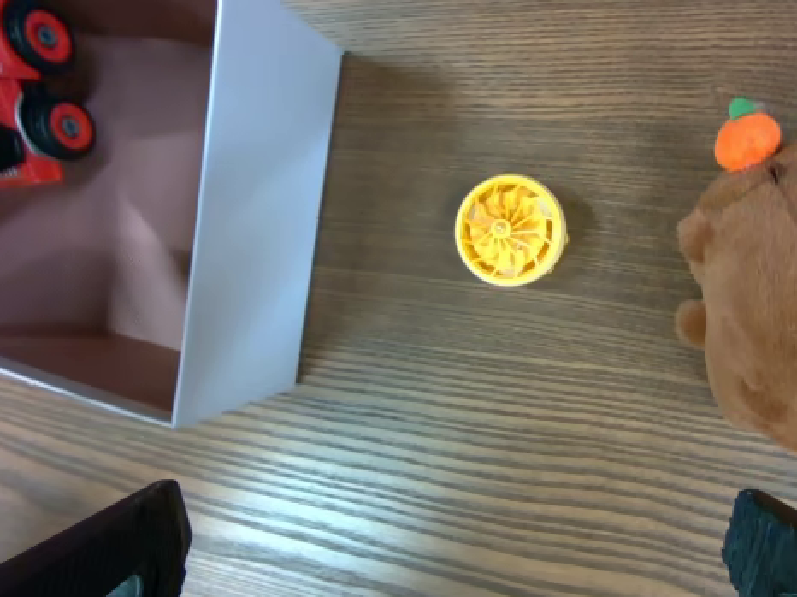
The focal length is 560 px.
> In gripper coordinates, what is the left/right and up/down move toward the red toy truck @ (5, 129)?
Left: 23.4 centimeters and up: 3.7 centimeters
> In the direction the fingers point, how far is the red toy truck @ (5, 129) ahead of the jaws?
About 21.6 centimeters
